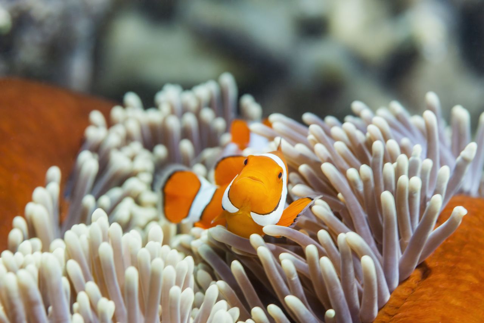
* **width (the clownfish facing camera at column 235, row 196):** 30 millimeters
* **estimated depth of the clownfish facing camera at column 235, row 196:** 229 millimeters
